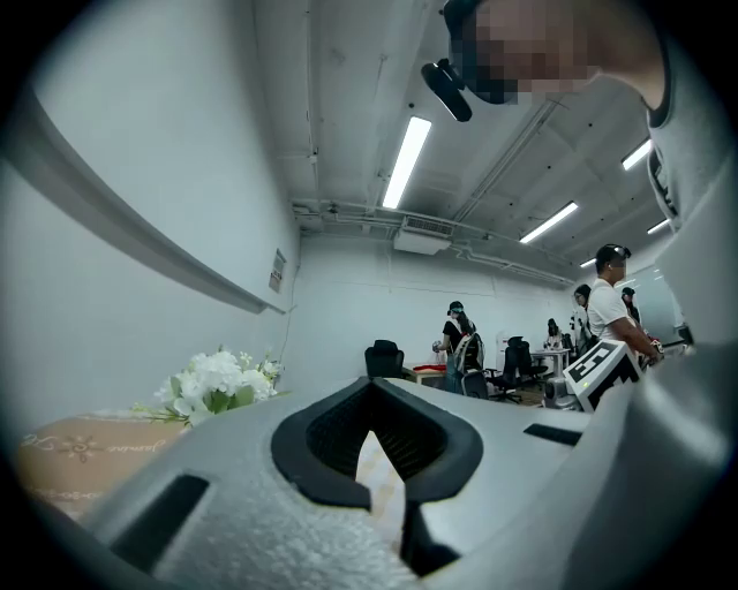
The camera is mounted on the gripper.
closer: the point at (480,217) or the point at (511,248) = the point at (480,217)
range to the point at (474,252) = 303 centimetres
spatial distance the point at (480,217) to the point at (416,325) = 259 centimetres
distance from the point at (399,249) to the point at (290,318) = 233 centimetres
